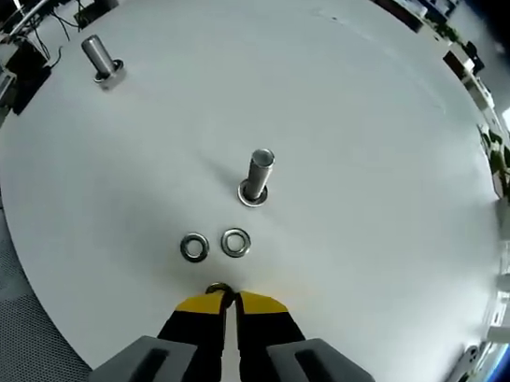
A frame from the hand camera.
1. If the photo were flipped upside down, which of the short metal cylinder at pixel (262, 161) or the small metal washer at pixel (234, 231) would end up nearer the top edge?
the small metal washer
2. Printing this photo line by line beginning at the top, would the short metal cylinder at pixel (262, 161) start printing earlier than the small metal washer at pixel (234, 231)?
yes
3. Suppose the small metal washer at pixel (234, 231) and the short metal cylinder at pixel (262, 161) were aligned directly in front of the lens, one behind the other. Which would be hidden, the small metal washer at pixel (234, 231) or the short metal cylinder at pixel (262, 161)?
the small metal washer
